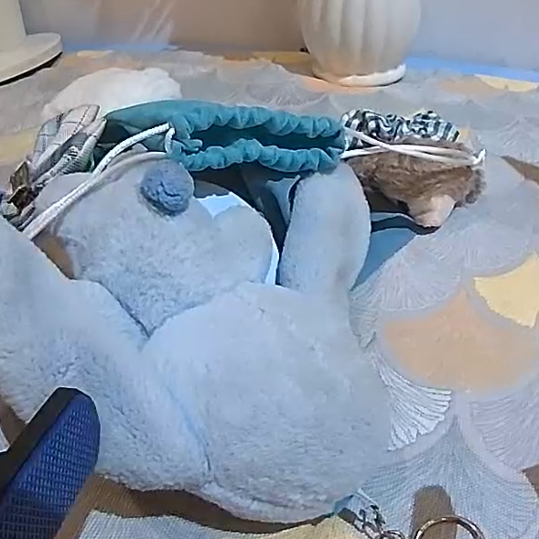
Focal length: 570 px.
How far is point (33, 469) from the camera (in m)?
0.078
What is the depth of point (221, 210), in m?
0.178
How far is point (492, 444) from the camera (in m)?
0.169
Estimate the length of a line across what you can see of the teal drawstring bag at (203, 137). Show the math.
Physical size ~ 9.2 cm
Opposite edges: (105, 128), (343, 151)
Apparent size = sqrt((343 - 105)**2 + (151 - 128)**2) = 239 px
